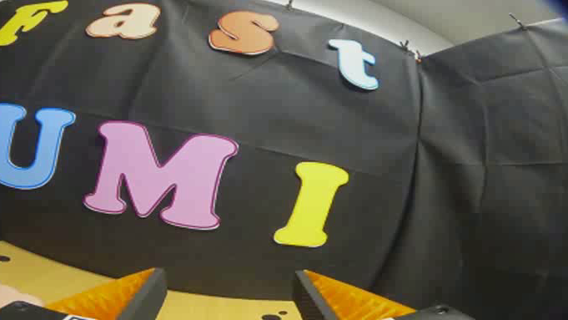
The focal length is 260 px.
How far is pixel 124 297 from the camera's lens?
0.269 feet

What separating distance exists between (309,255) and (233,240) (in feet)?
0.798

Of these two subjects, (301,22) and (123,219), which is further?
(301,22)

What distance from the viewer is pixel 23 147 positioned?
1.353 ft

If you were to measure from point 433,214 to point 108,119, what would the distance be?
1.101 metres

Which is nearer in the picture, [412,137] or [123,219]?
[123,219]

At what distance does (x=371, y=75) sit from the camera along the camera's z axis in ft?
2.574

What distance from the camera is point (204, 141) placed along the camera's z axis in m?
0.606

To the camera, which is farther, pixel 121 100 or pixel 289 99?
pixel 289 99

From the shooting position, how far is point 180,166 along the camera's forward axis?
588 mm

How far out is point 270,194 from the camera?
0.667m

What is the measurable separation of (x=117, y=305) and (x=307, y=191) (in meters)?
0.641

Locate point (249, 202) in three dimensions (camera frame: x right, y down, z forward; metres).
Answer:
(-0.088, 0.126, 0.650)

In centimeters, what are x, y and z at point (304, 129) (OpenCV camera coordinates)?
(5.7, -9.7, 69.5)

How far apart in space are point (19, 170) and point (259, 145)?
728 mm

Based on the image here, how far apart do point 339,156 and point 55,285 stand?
3.091ft

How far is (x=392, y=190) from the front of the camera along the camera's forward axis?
31.45 inches

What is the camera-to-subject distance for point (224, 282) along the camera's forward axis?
64.4cm

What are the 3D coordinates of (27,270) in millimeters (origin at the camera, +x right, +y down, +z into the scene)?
(-741, 357, 357)

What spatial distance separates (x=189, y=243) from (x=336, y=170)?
1.549ft

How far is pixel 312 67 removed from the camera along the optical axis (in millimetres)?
713
